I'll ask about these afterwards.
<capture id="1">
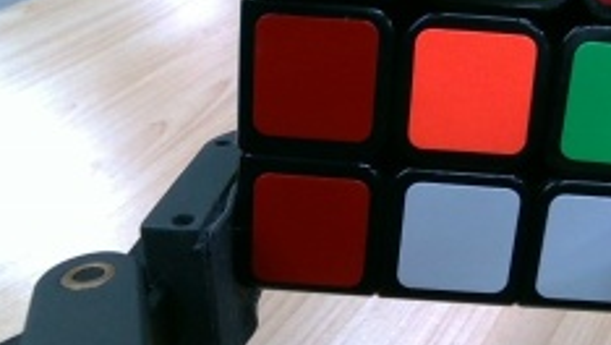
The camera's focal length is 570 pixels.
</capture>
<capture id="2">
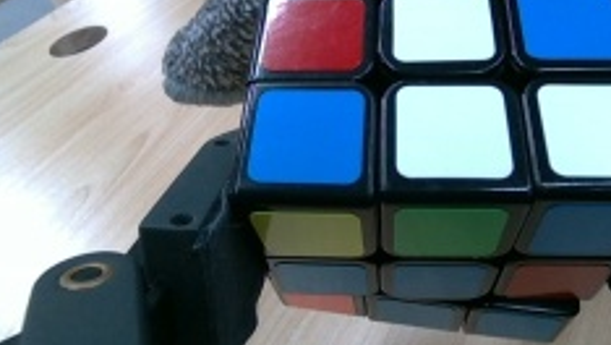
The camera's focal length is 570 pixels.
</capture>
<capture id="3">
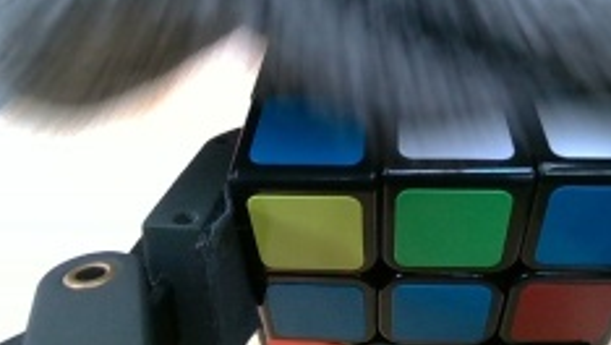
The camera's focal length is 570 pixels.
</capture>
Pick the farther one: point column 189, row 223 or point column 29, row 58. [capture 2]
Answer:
point column 29, row 58
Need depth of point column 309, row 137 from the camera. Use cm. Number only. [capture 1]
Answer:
8
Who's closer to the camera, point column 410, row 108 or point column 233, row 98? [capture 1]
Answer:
point column 410, row 108
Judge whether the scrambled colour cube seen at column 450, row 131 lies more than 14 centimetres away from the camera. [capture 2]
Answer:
No.
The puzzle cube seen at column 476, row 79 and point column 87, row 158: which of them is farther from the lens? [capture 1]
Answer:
point column 87, row 158
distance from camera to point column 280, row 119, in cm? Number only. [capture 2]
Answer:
8
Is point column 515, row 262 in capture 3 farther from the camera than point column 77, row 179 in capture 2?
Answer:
No.
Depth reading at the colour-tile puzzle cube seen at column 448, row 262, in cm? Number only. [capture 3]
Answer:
8
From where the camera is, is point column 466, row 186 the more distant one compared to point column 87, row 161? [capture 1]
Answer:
No.
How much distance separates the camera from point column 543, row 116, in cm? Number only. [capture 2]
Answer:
8
